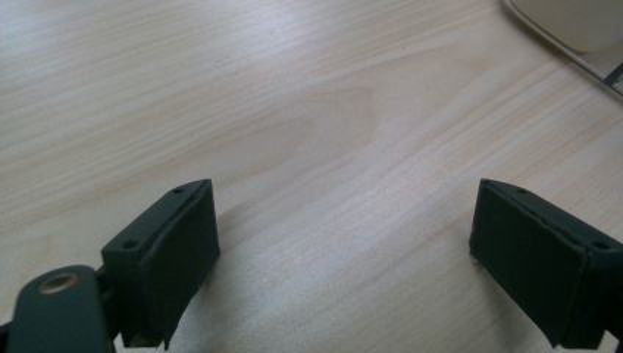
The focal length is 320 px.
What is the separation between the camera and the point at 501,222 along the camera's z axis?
3.49 inches

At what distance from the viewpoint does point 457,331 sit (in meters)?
0.116

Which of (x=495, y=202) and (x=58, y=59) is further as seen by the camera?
(x=58, y=59)

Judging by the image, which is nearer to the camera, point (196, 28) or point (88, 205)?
point (88, 205)

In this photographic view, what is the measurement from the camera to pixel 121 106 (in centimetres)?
15.6

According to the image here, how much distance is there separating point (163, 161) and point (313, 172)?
0.068 m

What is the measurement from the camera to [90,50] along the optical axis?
0.173 meters

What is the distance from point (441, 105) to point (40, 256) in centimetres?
18.8

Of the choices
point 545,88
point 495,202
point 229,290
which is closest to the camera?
point 495,202

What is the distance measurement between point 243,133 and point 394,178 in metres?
0.073

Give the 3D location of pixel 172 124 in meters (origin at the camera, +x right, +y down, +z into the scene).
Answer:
(-0.067, -0.025, 0.152)

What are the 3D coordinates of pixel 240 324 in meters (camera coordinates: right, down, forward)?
(-0.026, 0.054, 0.116)

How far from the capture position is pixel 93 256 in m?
0.125

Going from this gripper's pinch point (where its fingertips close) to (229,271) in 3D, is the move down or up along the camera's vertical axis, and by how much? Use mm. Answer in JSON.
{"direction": "down", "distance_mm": 29}

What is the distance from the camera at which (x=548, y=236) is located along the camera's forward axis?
0.245 feet

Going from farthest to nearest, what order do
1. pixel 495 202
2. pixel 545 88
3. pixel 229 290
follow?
pixel 545 88 → pixel 229 290 → pixel 495 202

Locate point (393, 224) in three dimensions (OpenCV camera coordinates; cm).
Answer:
(3.4, 2.0, 13.3)

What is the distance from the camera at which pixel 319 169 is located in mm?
144

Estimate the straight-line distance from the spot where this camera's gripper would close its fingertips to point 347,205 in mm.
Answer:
24

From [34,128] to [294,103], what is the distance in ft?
0.404

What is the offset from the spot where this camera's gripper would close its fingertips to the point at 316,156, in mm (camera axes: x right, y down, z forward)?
(-7, -17, 33)

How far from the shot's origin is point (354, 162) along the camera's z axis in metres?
0.146

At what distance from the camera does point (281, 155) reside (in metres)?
0.147

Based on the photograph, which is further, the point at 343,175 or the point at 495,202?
the point at 343,175

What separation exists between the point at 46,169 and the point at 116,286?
0.367 ft

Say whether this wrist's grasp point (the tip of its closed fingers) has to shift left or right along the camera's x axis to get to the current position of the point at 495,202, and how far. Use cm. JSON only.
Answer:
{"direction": "right", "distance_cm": 4.3}

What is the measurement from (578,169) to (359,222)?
10.8 centimetres
